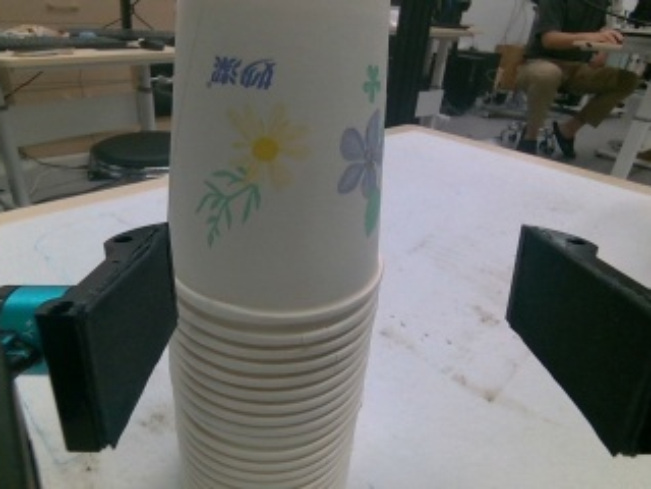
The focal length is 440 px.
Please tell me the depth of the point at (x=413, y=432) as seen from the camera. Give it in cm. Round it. About 22 cm
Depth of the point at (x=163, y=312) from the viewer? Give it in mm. About 91 mm
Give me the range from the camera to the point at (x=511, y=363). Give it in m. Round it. About 0.27 m
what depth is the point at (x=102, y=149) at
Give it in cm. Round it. About 118 cm
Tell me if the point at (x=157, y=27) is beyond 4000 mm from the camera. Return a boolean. False
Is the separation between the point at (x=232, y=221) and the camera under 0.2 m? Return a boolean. True
